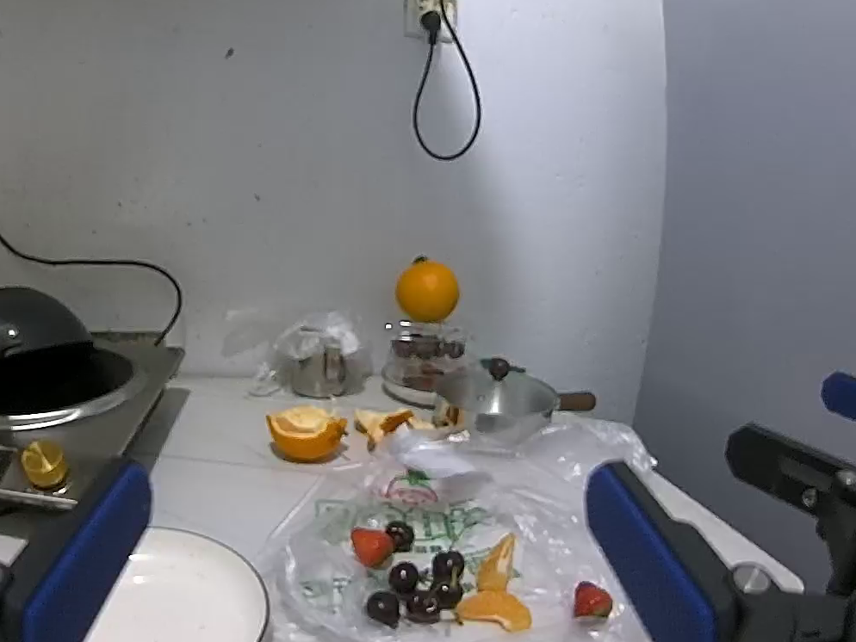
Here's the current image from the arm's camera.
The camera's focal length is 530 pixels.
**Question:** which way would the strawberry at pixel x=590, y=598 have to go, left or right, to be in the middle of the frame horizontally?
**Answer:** Left

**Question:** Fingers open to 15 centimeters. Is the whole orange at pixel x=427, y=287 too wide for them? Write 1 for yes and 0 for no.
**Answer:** 0

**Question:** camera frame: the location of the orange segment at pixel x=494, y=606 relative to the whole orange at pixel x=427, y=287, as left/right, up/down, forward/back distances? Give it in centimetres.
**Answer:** 1.0 centimeters right / 26.3 centimeters down / 40.0 centimeters back

